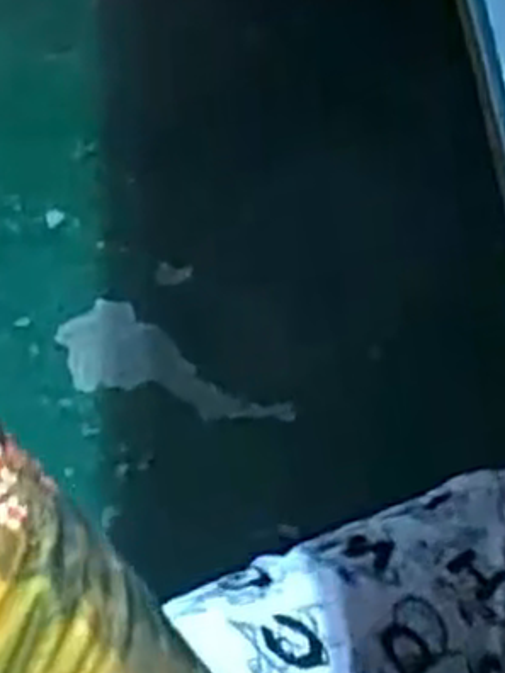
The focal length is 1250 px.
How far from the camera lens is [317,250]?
122.5 centimetres

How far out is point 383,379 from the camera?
1147mm

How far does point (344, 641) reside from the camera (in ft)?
1.560

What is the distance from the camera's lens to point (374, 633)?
0.482 metres

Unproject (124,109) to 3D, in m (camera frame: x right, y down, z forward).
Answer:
(-0.132, -0.237, 1.327)

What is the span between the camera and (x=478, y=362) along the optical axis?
44.17 inches

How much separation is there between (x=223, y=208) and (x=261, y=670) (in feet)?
2.785

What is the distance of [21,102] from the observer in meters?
1.320

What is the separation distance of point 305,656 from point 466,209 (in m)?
0.813

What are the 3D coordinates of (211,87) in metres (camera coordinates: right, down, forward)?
(-0.043, -0.267, 1.353)

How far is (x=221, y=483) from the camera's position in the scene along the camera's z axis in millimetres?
1137

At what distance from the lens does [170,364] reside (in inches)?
45.93

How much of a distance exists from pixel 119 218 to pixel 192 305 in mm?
130

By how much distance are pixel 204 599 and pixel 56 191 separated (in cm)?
84.4

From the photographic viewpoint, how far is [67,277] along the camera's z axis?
121.4 cm

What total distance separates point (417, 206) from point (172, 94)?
0.299 metres

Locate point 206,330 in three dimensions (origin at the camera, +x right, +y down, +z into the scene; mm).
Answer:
(-43, -5, 1189)
